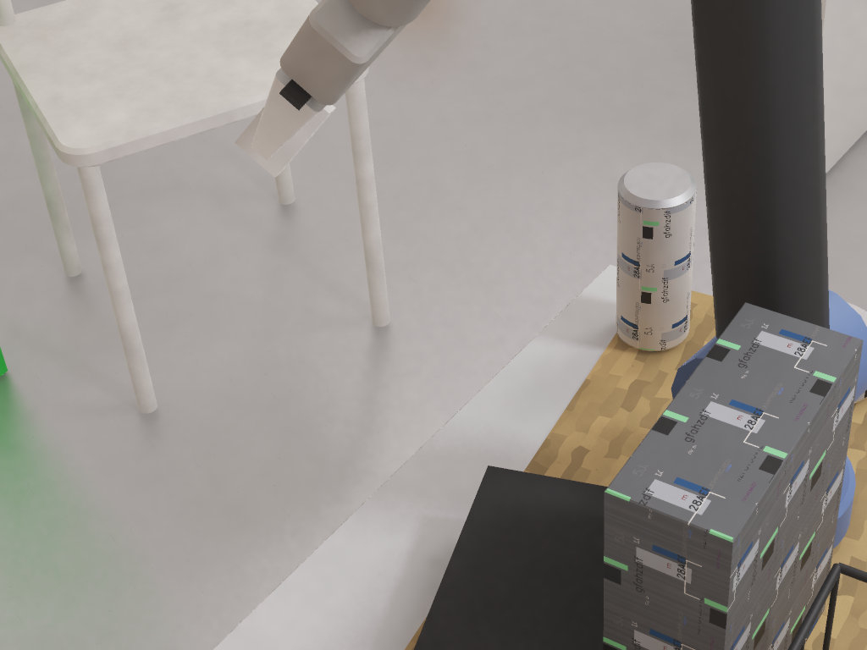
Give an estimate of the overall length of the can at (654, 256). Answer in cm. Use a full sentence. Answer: End to end, the can at (654, 256) spans about 13.9 centimeters.
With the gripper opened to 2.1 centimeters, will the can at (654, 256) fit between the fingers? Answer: nope
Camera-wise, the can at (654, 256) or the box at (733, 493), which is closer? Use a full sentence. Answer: Looking at the can at (654, 256) and the box at (733, 493), the camera sits closer to the box.
